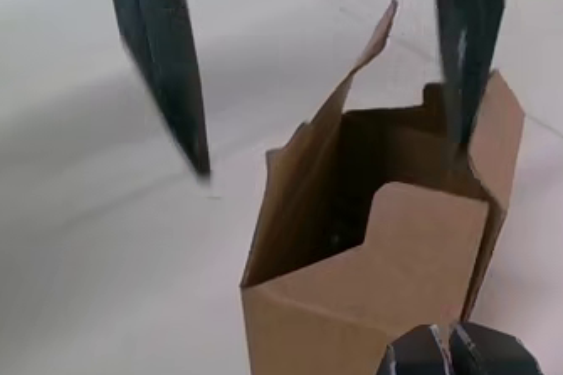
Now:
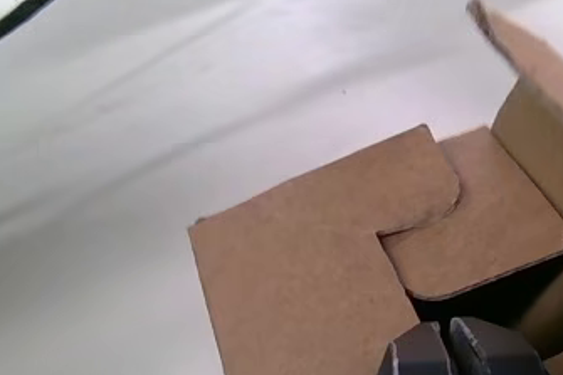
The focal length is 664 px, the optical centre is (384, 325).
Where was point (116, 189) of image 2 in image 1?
[28, 294]
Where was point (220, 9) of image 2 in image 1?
[98, 149]
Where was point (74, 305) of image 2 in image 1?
out of view
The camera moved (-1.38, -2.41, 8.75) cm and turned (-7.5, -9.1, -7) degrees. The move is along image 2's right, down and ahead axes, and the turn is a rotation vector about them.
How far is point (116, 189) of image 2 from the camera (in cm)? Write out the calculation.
Same point in image 1: (28, 294)
Lens distortion: small
Corrected for the turn = (28, 294) rotated by (7.5, 9.1, 7) degrees = (160, 176)
Shift in x = 160 - 116 = 44 px
Pixels from centre = 160 - 384 = -224 px
Depth = (focal length * move right - pixels from centre * move ahead) / shift = (664 * (-1.38) - (-224) * 8.75) / 44 = (-916.32 - (-1960)) / 44 = 1043.68 / 44 = 23.7 cm
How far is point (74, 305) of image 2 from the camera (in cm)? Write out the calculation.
Same point in image 1: out of view, so can't triangulate
Depth by eye: about 21.3 cm
